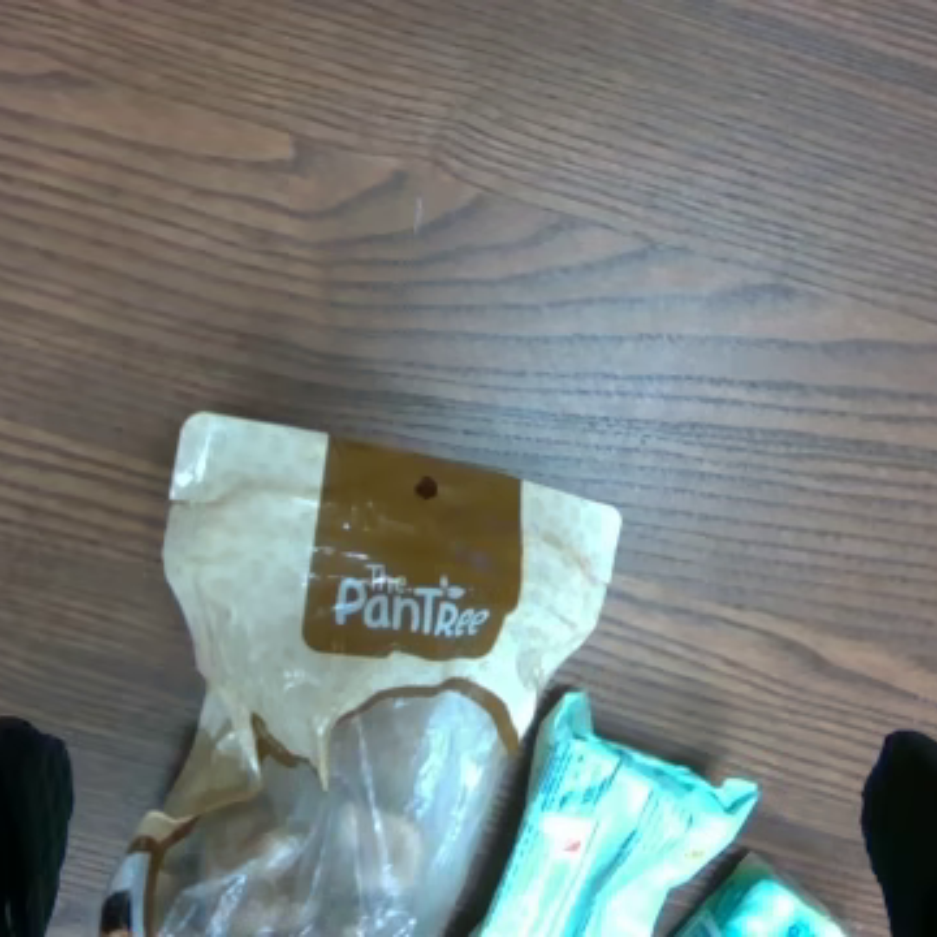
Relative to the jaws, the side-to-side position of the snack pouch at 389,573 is 20 millimetres left.
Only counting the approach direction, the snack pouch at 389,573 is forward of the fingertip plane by 142 millimetres.
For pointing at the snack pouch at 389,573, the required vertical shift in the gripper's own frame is down.
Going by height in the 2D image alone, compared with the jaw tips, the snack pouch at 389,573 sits higher.
